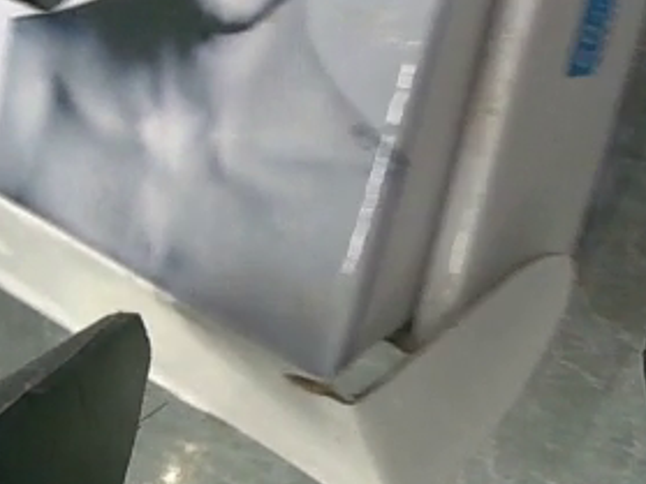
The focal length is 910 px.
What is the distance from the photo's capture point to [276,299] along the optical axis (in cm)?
14.7

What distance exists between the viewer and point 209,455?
0.28m

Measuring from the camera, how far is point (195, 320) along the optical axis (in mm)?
160

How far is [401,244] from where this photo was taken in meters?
0.14

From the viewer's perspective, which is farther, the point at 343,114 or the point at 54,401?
the point at 343,114

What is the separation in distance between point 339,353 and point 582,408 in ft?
0.28

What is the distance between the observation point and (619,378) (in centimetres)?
19.8

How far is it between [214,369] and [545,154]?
0.07 m

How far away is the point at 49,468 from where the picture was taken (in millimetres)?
114

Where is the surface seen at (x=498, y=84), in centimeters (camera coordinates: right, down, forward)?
(2.7, -2.4, 13.4)

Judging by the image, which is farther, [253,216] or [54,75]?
[54,75]

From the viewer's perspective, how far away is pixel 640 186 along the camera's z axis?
0.611ft

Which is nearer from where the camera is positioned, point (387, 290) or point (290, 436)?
point (387, 290)

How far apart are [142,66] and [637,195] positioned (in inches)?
4.10

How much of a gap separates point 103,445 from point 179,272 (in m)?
0.04

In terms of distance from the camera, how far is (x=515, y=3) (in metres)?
0.13

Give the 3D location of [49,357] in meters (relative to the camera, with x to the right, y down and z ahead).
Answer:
(-0.037, 0.016, 0.127)

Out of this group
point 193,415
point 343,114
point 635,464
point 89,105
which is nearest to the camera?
point 343,114

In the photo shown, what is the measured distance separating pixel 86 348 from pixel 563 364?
0.12 meters

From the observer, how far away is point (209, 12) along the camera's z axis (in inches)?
5.79

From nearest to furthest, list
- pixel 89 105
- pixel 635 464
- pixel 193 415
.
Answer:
pixel 89 105, pixel 635 464, pixel 193 415

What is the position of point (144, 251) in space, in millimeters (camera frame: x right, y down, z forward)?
(-31, 2, 163)

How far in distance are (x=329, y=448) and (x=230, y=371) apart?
23 millimetres
